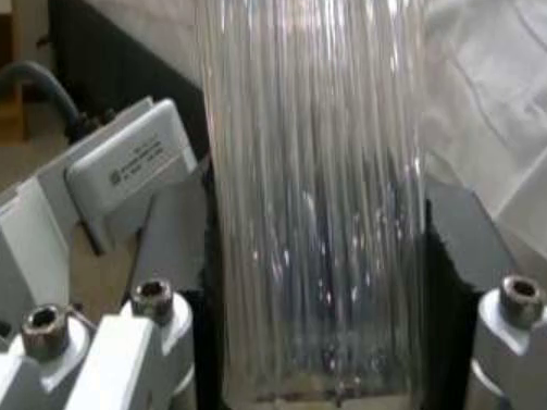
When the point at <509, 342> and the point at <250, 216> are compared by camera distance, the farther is the point at <250, 216>.
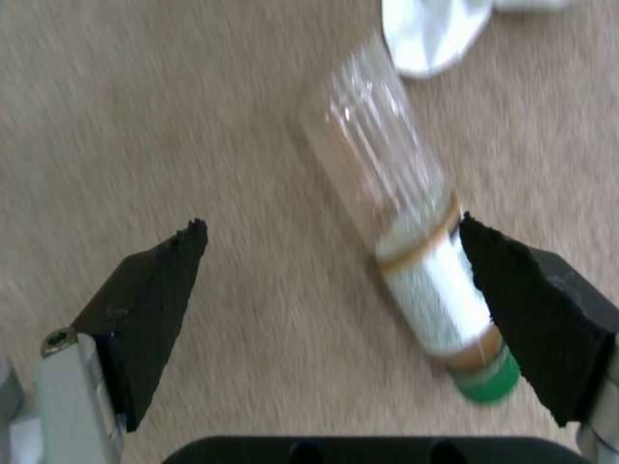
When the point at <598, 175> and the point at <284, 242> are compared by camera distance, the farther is the point at <598, 175>.
